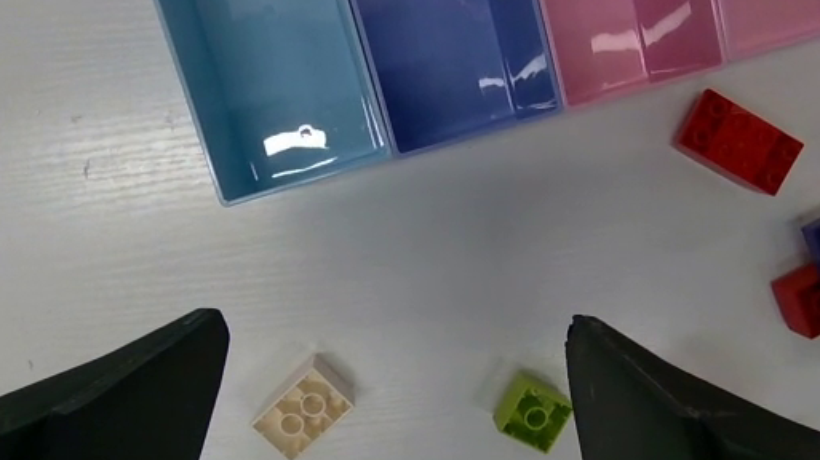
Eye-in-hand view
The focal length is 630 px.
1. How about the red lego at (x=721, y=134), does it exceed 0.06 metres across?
No.
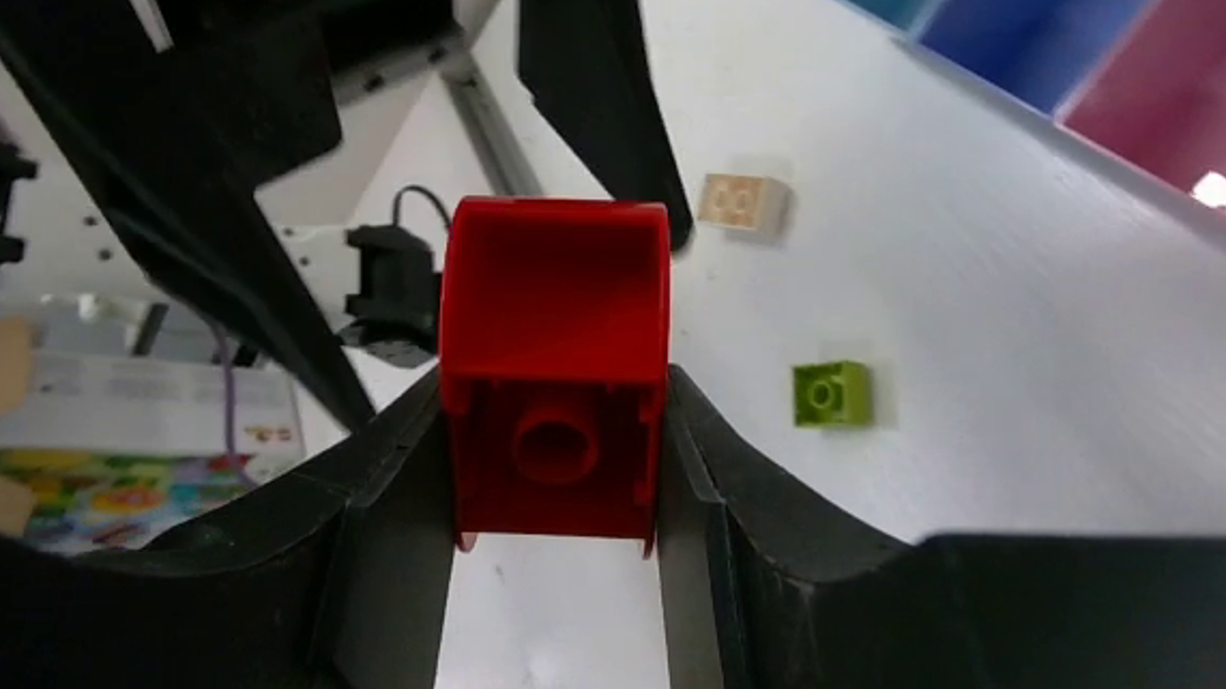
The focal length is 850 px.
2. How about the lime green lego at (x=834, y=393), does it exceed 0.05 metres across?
No.
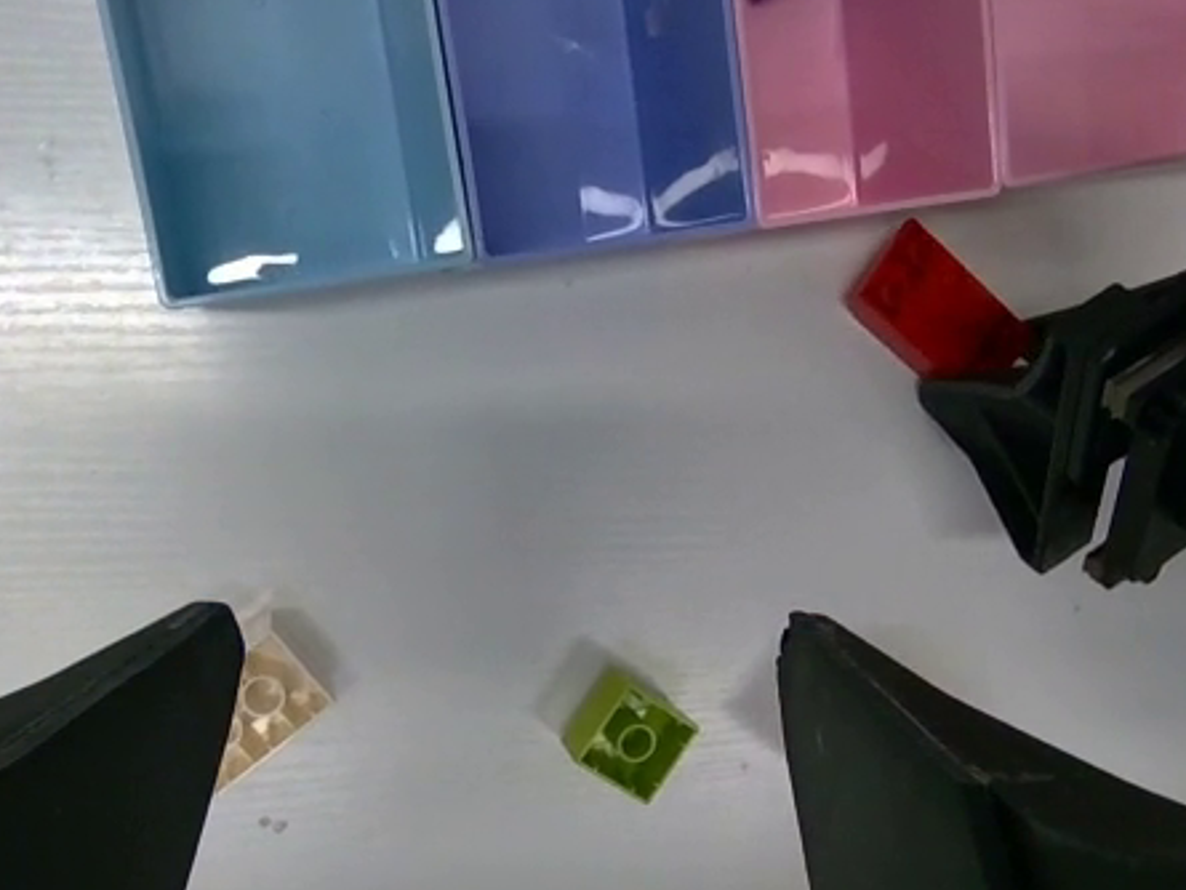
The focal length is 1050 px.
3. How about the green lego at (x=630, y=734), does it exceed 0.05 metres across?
No.
